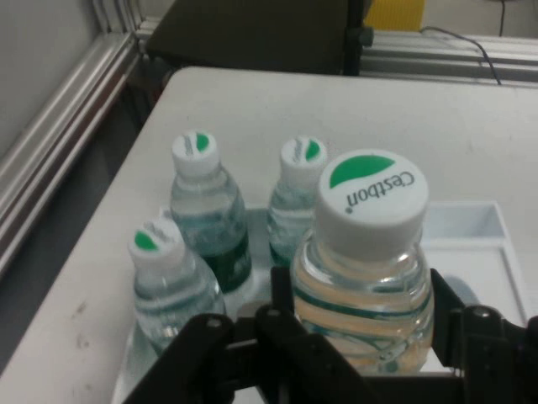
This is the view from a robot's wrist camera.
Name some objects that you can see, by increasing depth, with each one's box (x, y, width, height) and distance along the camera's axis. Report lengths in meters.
white plastic tray: [112, 202, 418, 202]; 0.415 m
black chair: [146, 0, 226, 75]; 0.787 m

